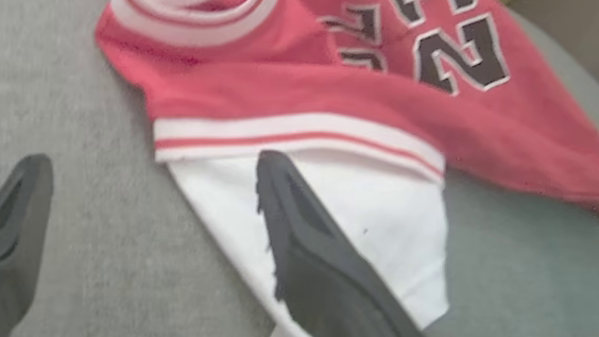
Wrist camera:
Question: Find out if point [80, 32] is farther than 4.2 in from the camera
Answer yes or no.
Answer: yes

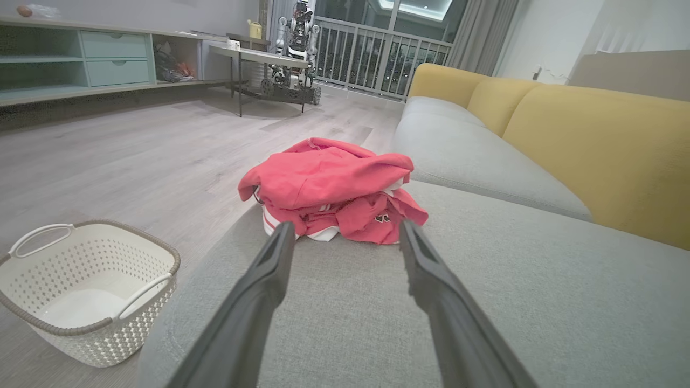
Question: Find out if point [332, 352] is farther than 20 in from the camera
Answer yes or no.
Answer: no

